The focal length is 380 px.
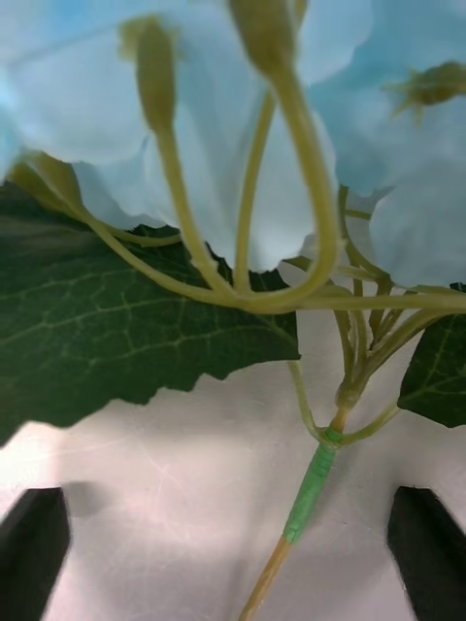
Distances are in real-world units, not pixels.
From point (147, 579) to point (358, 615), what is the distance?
6.3 centimetres

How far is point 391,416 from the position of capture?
0.10 metres

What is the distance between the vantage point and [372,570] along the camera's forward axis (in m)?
0.11

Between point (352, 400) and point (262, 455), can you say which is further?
point (262, 455)

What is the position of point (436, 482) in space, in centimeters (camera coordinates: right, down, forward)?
(5.7, 4.8, 10.5)

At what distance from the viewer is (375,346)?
0.263ft

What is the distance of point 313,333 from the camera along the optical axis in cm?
10.3

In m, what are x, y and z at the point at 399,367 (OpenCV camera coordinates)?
(0.045, 0.015, 0.102)

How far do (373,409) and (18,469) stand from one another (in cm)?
10.2

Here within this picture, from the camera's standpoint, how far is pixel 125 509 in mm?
109

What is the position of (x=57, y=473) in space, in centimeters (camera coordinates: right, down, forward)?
(-5.0, 4.7, 10.9)

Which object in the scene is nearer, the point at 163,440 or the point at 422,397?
the point at 422,397

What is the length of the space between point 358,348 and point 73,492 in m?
0.09

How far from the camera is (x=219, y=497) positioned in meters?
0.11

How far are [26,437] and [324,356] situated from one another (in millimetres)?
87

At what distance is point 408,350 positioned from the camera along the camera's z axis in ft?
0.33

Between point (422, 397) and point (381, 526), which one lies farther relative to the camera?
point (381, 526)

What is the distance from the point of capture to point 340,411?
85 mm

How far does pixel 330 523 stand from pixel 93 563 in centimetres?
7.0

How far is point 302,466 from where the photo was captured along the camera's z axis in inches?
4.18

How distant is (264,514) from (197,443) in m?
0.03
